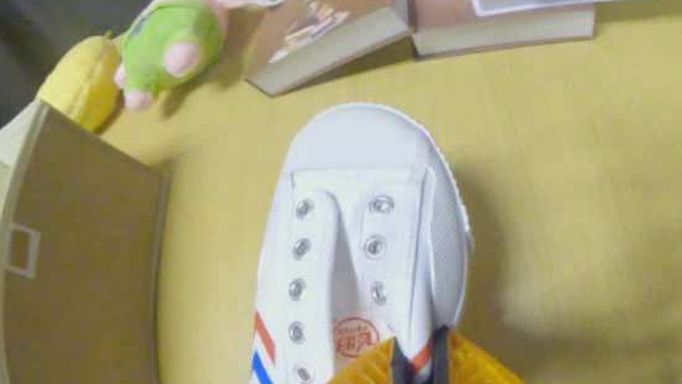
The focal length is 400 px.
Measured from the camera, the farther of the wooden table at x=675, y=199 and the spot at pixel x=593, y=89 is the spot at pixel x=593, y=89.
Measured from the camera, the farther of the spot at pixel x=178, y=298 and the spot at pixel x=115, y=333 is the spot at pixel x=178, y=298.
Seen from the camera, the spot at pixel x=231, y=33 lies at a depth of 0.48 m.
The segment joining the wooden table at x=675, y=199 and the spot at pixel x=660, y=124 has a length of 0.07 m.
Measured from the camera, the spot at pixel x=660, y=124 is 0.23 m away.
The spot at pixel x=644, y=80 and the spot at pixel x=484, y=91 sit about 0.14 m from each other.
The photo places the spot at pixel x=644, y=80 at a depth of 0.24 m.
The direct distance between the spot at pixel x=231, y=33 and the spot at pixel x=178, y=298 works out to 0.37 m.
